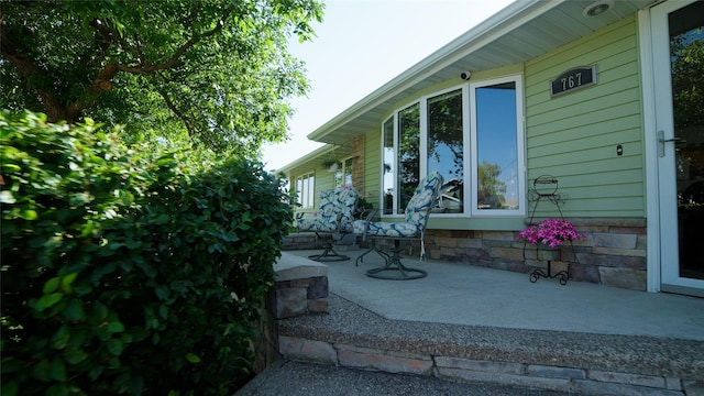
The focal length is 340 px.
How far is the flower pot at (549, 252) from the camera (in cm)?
308.0
